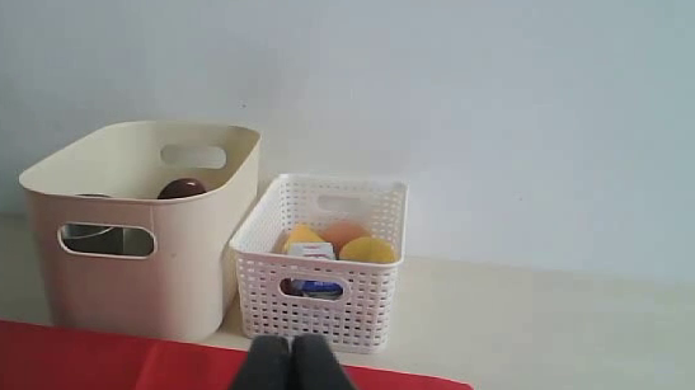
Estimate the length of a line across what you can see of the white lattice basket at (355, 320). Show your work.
Physical size ~ 13.3 cm
Edges: (235, 255), (397, 269)
Size in pixels = sqrt((397 - 235)**2 + (269 - 255)**2) = 163 px
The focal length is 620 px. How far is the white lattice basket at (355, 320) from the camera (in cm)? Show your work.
Distance from the camera = focal length * physical size / size in pixels = 620 * 13.3 / 163 = 50.6 cm
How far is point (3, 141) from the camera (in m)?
0.778
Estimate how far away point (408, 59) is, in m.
0.625
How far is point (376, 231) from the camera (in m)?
0.701
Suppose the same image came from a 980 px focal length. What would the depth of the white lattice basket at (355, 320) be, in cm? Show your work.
Distance from the camera = focal length * physical size / size in pixels = 980 * 13.3 / 163 = 80.0 cm
